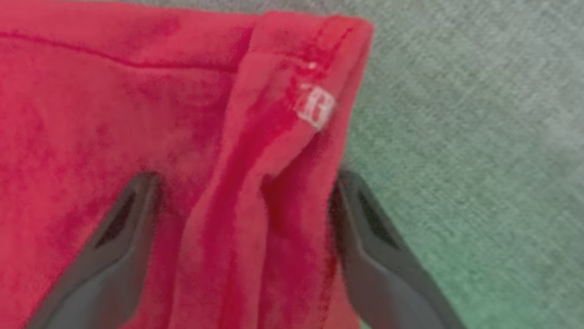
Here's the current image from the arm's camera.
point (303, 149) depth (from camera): 0.09 meters
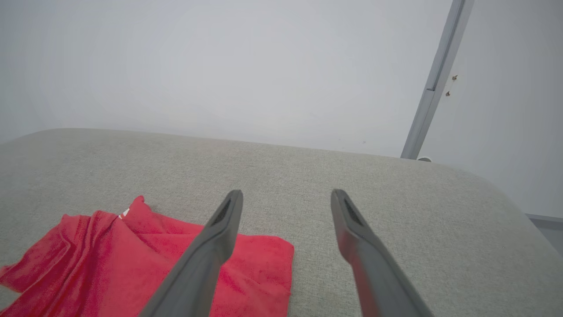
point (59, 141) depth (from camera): 0.49 meters
